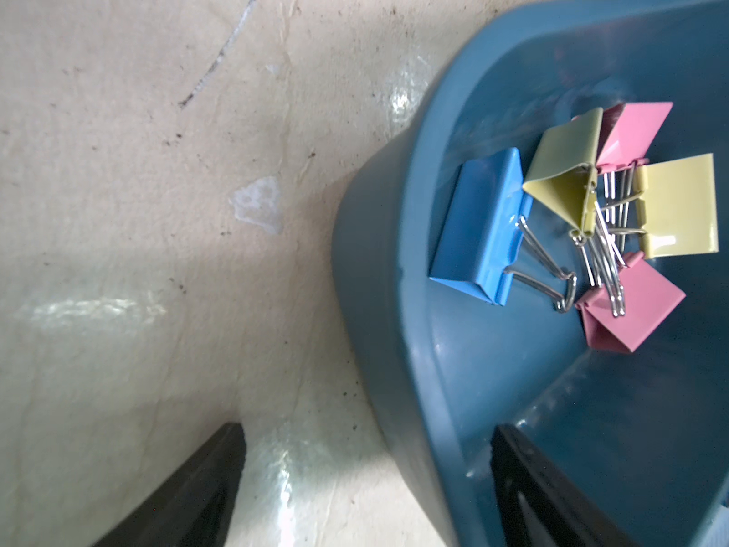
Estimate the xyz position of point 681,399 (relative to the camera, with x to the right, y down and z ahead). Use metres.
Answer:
(0.150, 0.055, 0.139)

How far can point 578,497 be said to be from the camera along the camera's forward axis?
6.4 cm

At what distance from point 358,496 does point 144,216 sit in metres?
0.11

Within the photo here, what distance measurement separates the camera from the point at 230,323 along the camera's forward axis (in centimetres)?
9.6

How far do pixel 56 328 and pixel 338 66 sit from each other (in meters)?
0.11

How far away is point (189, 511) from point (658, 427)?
7.19 inches

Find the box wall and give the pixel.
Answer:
[374, 284]

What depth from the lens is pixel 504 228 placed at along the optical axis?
0.360ft

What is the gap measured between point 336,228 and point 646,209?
0.17 m

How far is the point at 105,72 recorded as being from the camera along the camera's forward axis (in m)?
0.08

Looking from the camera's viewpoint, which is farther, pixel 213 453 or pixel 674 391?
pixel 674 391

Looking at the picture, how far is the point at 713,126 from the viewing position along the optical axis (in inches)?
5.80

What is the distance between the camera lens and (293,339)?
0.10 m

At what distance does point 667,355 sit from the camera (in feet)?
0.52

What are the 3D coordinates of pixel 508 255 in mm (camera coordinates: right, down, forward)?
(55, -7, 114)

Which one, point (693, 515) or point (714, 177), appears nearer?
point (693, 515)

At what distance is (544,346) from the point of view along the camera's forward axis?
0.15 metres

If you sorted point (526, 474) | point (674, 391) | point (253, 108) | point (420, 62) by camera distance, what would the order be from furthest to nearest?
point (674, 391)
point (420, 62)
point (253, 108)
point (526, 474)
